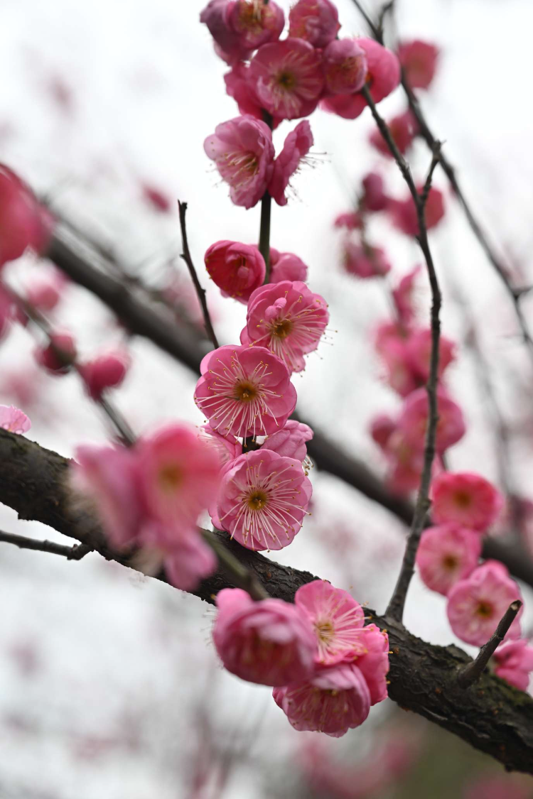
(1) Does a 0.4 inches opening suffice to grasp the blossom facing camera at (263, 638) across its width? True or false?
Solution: False.
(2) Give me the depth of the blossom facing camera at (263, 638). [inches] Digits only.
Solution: 7.3
